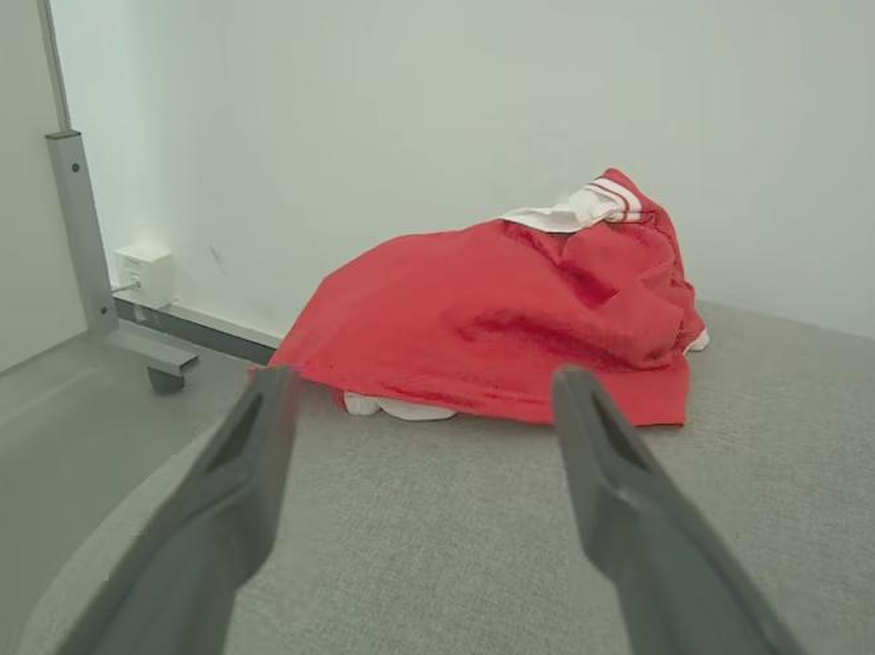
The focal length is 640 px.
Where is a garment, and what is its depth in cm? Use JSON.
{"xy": [445, 324], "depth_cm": 34.8}
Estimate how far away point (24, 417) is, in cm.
96.3
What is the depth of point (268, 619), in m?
0.26
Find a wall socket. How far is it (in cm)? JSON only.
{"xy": [143, 259], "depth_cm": 102.7}
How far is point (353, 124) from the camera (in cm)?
82.5
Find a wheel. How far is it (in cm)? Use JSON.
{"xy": [166, 383], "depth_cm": 99.9}
